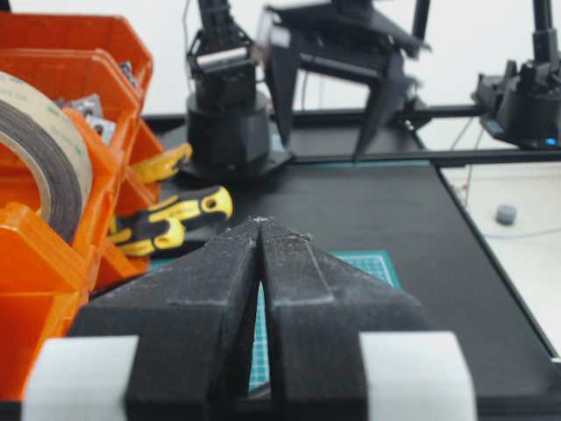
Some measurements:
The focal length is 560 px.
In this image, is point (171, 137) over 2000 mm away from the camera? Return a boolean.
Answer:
false
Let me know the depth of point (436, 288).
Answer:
~606 mm
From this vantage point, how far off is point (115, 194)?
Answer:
~329 mm
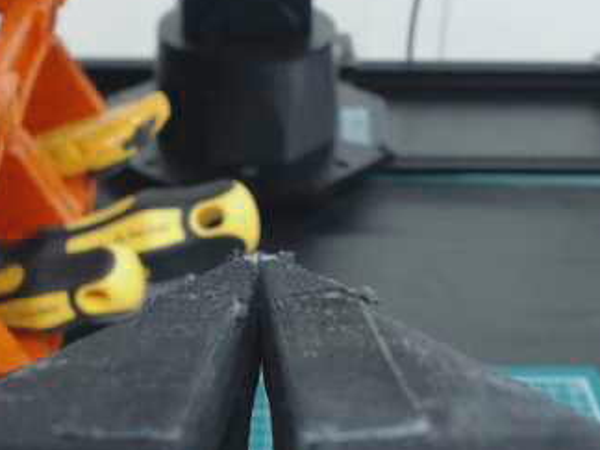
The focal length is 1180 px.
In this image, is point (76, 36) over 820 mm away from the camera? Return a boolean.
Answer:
true
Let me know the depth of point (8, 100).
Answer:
~308 mm
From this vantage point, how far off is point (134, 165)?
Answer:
~733 mm
